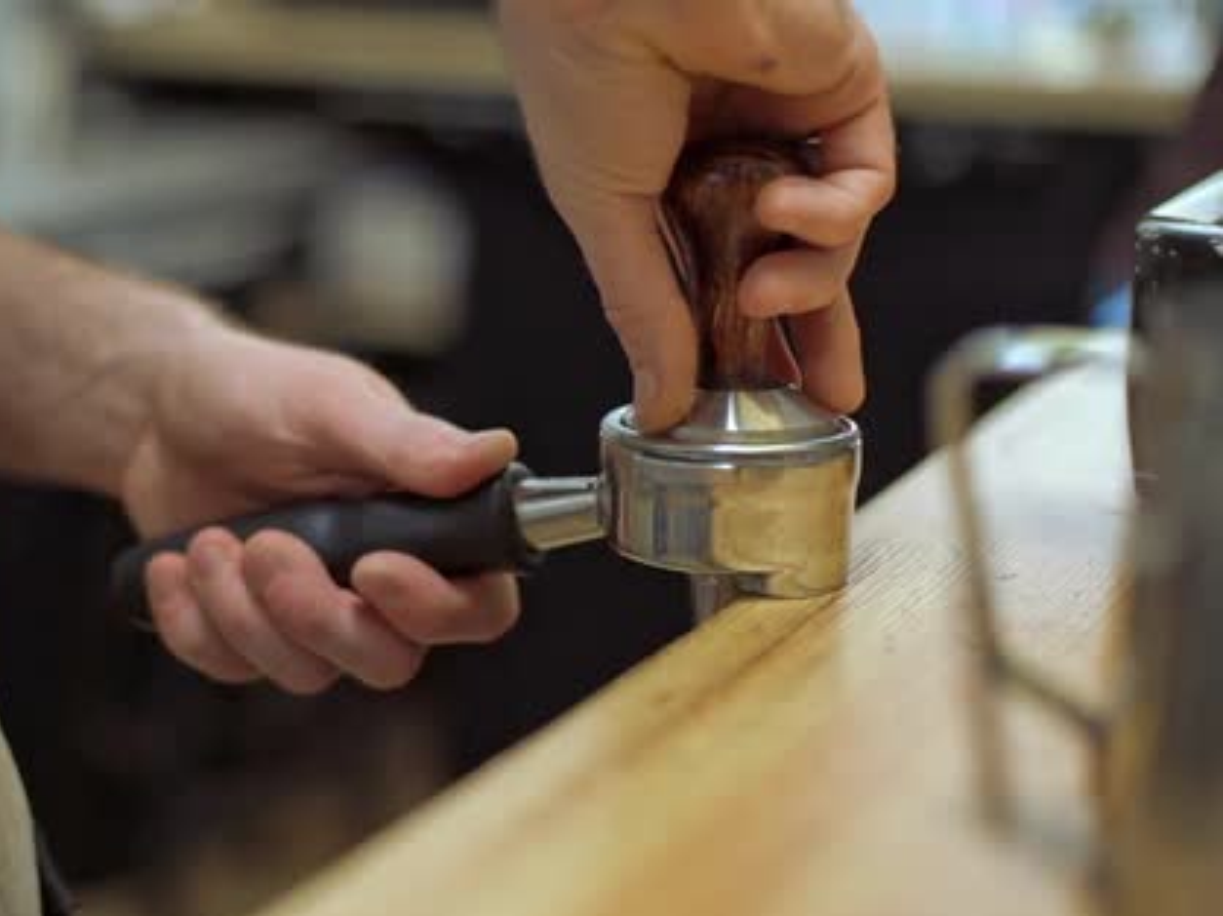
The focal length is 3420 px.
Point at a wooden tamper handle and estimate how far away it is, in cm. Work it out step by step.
Position in the image: (727, 253)
Edge pixels: (724, 141), (732, 387)
Size in pixels = sqrt((732 - 724)^2 + (387 - 141)^2) = 246 px
Real size: about 6.5 cm
Distance = focal length * real size / size in pixels = 3420 * 6.5 / 246 = 90.4 cm
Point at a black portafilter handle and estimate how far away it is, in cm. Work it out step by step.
Position in the image: (364, 534)
Edge pixels: (112, 569), (516, 519)
Size in pixels = sqrt((516 - 112)^2 + (569 - 519)^2) = 407 px
Real size: about 11.7 cm
Distance = focal length * real size / size in pixels = 3420 * 11.7 / 407 = 98.3 cm
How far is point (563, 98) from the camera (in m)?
0.905
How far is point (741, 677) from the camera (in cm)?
81.1
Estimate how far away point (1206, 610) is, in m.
0.636
